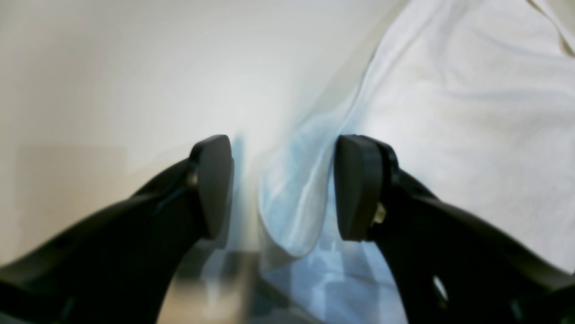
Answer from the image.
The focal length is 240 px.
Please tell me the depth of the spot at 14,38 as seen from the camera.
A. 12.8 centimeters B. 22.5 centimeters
A
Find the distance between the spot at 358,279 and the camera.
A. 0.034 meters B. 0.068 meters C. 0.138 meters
C
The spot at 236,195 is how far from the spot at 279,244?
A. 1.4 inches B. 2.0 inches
A
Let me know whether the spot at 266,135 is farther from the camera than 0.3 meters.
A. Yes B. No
B
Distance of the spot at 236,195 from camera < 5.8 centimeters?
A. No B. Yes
A
